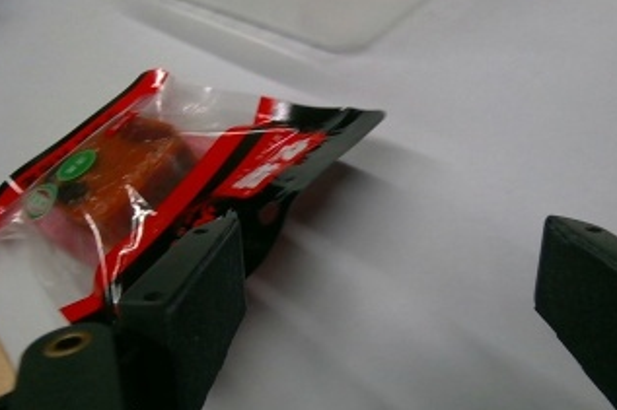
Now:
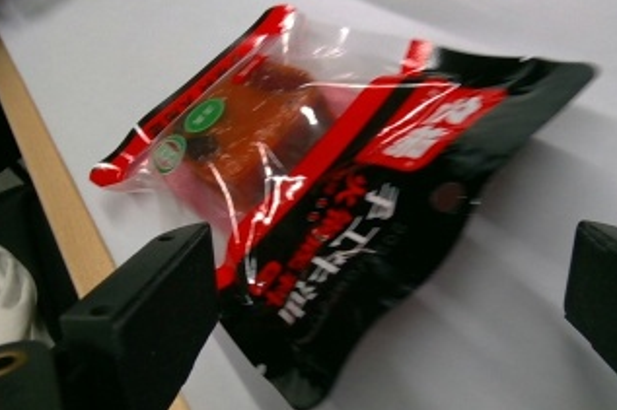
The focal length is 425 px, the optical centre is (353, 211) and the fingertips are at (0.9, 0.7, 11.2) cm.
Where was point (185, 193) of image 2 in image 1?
[56, 235]
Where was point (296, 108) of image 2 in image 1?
[161, 154]
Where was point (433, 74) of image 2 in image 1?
[279, 123]
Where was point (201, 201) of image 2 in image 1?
[71, 240]
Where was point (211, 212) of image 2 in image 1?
[81, 249]
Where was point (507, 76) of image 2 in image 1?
[327, 122]
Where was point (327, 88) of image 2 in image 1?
[190, 137]
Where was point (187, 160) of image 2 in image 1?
[58, 205]
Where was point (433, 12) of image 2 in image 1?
[290, 75]
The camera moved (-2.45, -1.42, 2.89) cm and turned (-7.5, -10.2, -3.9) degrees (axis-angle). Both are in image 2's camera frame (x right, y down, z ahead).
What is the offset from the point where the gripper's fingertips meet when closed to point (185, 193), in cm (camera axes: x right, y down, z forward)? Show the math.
In image 1: (56, 235)
Lens distortion: small
Corrected for the turn = (56, 235) rotated by (7.5, 10.2, 3.9) degrees = (157, 164)
Shift in y = 164 − 193 = -29 px
Pixels from centre = 164 − 211 = -47 px
Depth = (focal length × move down − pixels from centre × move ahead) ÷ shift = (425 × (-1.42) − (-47) × 2.89) ÷ (-29) = (-603.5 − (-135.83)) ÷ (-29) = -467.67 ÷ (-29) = 16.1 cm
Right of the camera = (x − centre x) × depth ÷ focal length = (185 − 353) × 16.1 ÷ 425 = -6.4 cm
Down from the camera = (y − centre y) × depth ÷ focal length = (193 − 211) × 16.1 ÷ 425 = -0.7 cm
Offset = (right, down, depth) − fingertips = (-6.4, -0.7, 16.1) − (0.9, 0.7, 11.2) = (-7.3, -1.4, 4.9) cm
Between the fingers? no
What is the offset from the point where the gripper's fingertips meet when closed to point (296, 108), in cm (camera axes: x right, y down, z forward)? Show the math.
In image 1: (161, 154)
Lens distortion: small
Corrected for the turn = (161, 154) rotated by (7.5, 10.2, 3.9) degrees = (248, 91)
Shift in x = 248 − 296 = -48 px
Pixels from centre = 248 − 353 = -105 px
Depth = (focal length × move right − pixels from centre × move ahead) ÷ shift = (425 × (-2.45) − (-105) × 2.89) ÷ (-48) = (-1041.25 − (-303.45)) ÷ (-48) = -737.8 ÷ (-48) = 15.4 cm
Right of the camera = (x − centre x) × depth ÷ focal length = (296 − 353) × 15.4 ÷ 425 = -2.1 cm
Down from the camera = (y − centre y) × depth ÷ focal length = (108 − 211) × 15.4 ÷ 425 = -3.7 cm
Offset = (right, down, depth) − fingertips = (-2.1, -3.7, 15.4) − (0.9, 0.7, 11.2) = (-3.0, -4.4, 4.2) cm
Between the fingers? no
